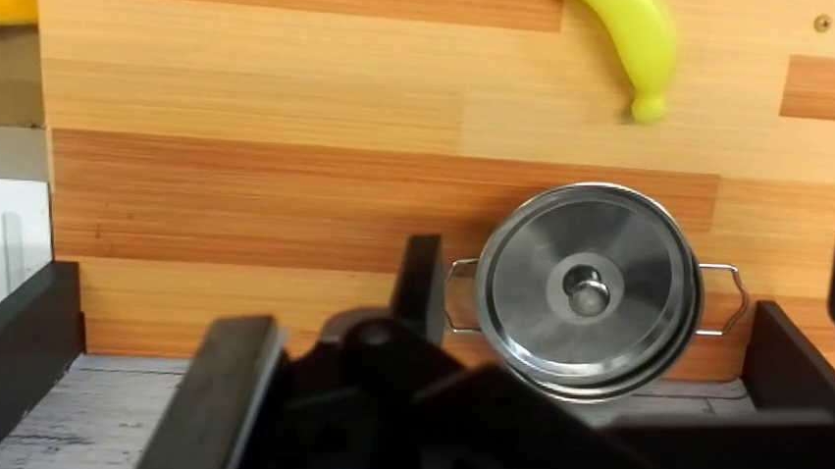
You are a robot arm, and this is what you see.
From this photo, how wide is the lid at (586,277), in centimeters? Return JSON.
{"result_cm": 10.1}

